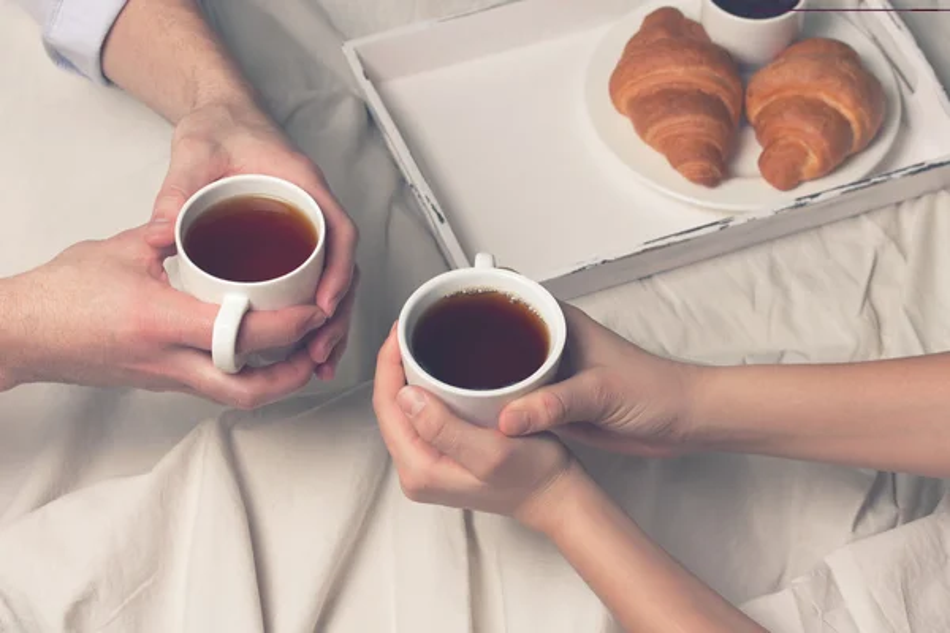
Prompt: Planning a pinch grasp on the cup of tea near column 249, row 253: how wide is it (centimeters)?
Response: 7.8 centimeters.

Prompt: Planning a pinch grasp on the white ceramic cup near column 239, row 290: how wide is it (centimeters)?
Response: 7.1 centimeters.

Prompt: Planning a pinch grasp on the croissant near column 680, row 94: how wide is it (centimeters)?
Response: 8.3 centimeters.

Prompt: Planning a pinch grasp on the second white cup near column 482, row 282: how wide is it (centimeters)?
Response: 8.0 centimeters.

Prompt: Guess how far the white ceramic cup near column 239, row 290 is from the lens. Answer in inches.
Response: 32.1 inches.

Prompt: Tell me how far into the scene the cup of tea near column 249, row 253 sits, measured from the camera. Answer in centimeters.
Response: 85.2 centimeters.

